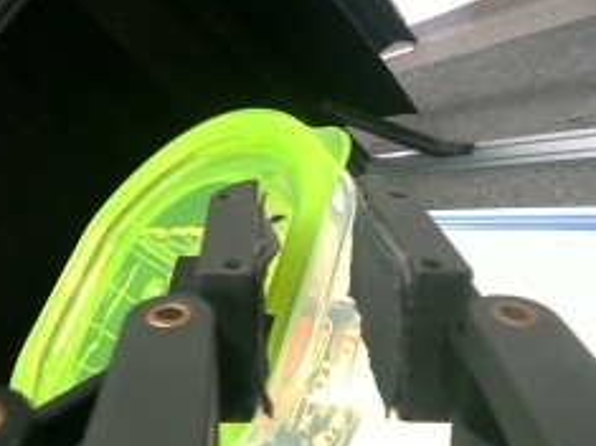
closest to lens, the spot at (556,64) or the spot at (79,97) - The spot at (79,97)
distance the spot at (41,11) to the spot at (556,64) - 4.4ft
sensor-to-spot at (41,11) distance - 3.7ft
